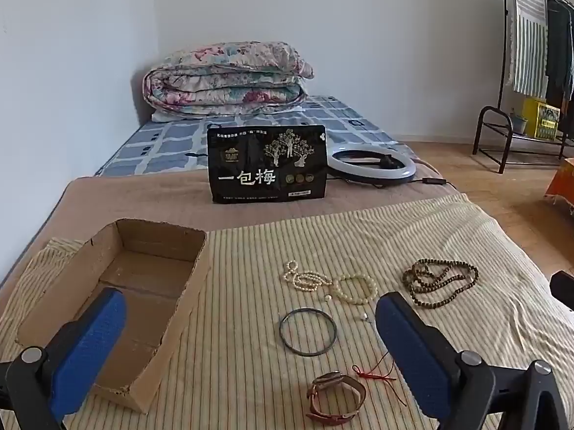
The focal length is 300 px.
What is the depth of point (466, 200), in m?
0.564
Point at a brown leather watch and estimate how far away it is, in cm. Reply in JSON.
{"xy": [329, 380], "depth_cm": 26.3}
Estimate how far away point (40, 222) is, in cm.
56.1
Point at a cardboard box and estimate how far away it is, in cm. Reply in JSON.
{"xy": [158, 263], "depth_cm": 44.3}
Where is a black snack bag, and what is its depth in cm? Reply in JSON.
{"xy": [256, 163], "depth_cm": 58.8}
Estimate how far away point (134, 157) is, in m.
0.926
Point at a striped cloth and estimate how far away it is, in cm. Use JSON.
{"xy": [226, 413], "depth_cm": 25.3}
